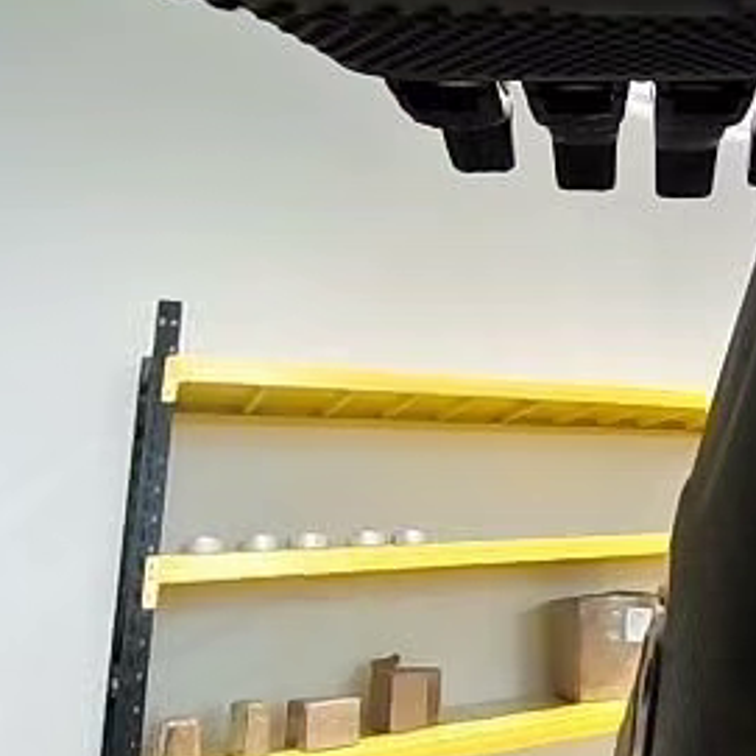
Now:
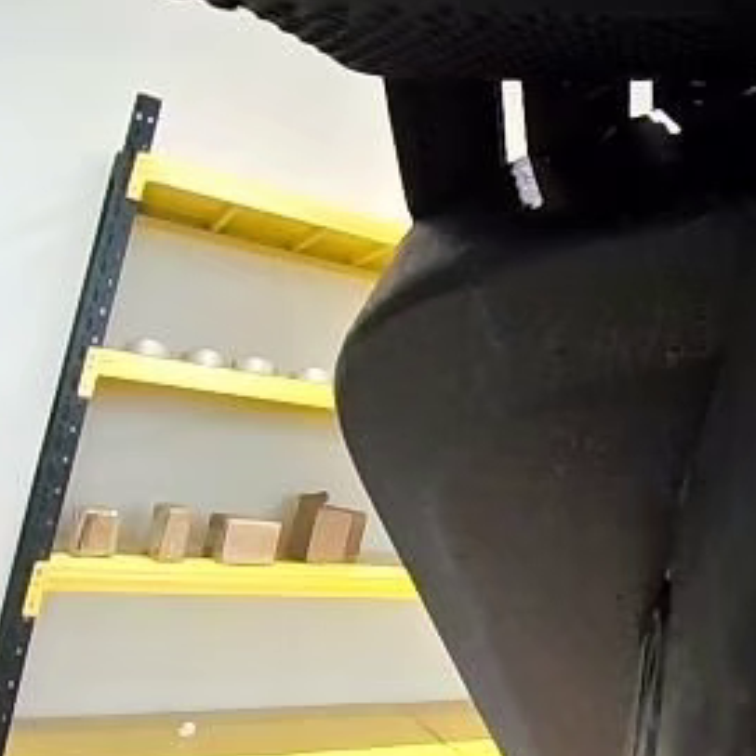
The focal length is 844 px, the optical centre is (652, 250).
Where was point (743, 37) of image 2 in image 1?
on the gripper
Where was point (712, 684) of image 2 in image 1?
on the gripper
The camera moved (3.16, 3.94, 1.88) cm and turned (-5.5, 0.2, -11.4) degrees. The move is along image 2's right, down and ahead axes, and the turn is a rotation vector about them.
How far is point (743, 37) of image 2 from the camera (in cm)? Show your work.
Same point in image 1: it moves with the camera, so can't triangulate
Depth by eye ≈ 6.9 cm
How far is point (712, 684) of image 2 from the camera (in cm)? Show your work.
Same point in image 1: it moves with the camera, so can't triangulate
Depth by eye ≈ 7.8 cm
